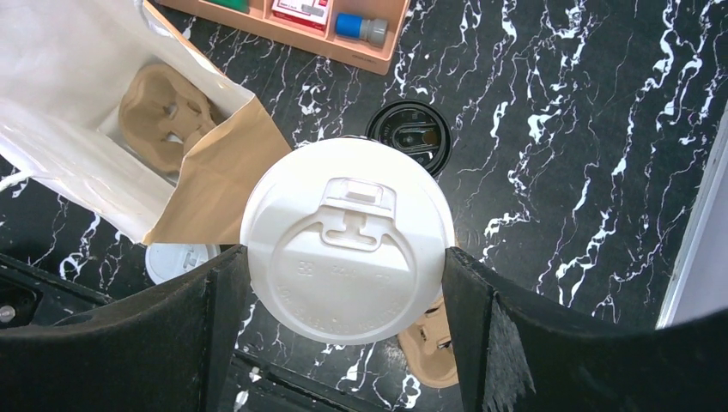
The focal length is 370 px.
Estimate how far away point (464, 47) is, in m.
0.502
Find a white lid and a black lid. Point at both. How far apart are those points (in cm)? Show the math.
White lid: pixel (347, 232), depth ≈ 14.6 cm
Black lid: pixel (408, 126), depth ≈ 36.5 cm
Difference in the image plane ≈ 10.3 cm
Depth difference = 36.5 - 14.6 = 21.9 cm
Distance = √(difference in the image plane² + depth difference²) = √(10.3² + 21.9²) = 24.2 cm
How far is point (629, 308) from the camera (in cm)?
48.2
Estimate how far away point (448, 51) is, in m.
0.500
